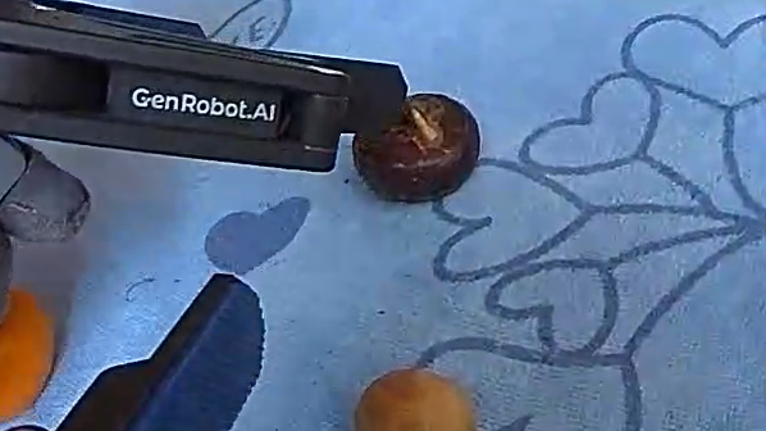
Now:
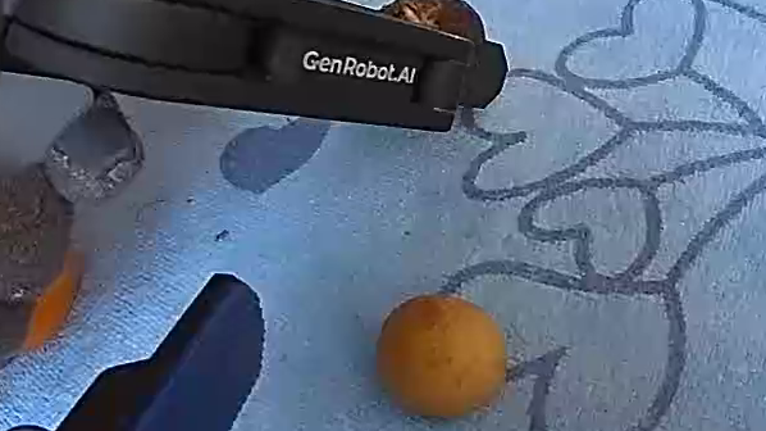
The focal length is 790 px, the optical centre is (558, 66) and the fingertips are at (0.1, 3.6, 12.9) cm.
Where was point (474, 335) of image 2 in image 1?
[445, 405]
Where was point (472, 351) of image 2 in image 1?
[443, 419]
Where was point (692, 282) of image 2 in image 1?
[646, 354]
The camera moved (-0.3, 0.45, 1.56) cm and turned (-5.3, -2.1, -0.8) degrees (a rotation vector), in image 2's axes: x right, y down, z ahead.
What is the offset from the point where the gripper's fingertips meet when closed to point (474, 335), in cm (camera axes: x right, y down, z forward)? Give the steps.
In image 1: (445, 405)
Lens distortion: too large to triangulate
Estimated depth ≈ 15.3 cm
Right of the camera ≈ -1.7 cm
Down from the camera ≈ 5.5 cm
From the fingertips = (right, down, depth) − fingertips = (-1.7, 5.5, 15.3) − (0.1, 3.6, 12.9) = (-1.8, 1.9, 2.4) cm
Between the fingers? no
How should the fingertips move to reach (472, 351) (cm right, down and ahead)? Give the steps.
In image 1: (443, 419)
Lens distortion: too large to triangulate
Estimated depth ≈ 15.1 cm
Right of the camera ≈ -1.7 cm
Down from the camera ≈ 5.7 cm
From the fingertips = (right, down, depth) − fingertips = (-1.7, 5.7, 15.1) − (0.1, 3.6, 12.9) = (-1.8, 2.1, 2.2) cm
Between the fingers? no
